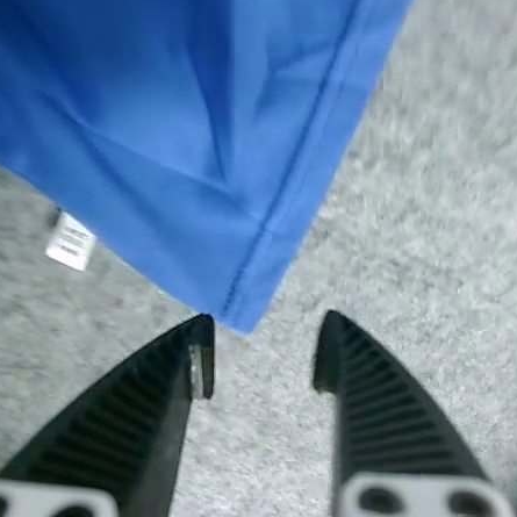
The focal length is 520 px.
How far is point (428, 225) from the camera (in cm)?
21.1
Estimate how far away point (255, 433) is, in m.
0.23
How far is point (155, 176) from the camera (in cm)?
19.5
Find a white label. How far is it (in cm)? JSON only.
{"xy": [70, 243], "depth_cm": 20.5}
